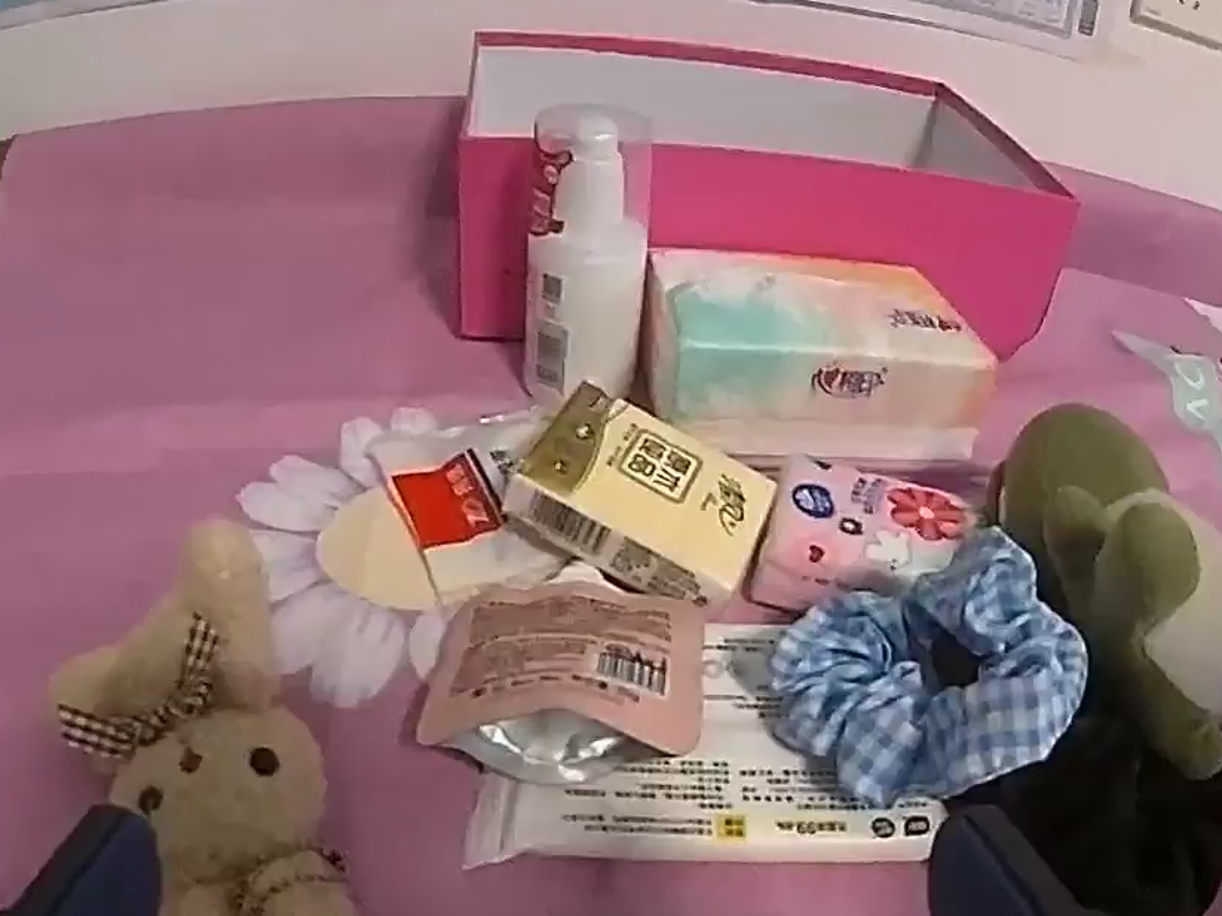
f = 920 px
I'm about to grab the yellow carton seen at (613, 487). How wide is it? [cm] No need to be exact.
About 7 cm, judging by the image.
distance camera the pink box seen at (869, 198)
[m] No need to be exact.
It's 0.34 m away.
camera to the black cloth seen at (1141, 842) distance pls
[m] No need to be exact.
Roughly 0.18 m.
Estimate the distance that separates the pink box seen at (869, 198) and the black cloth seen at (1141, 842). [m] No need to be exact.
That's roughly 0.27 m.
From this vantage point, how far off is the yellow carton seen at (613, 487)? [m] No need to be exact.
About 0.27 m from the camera.
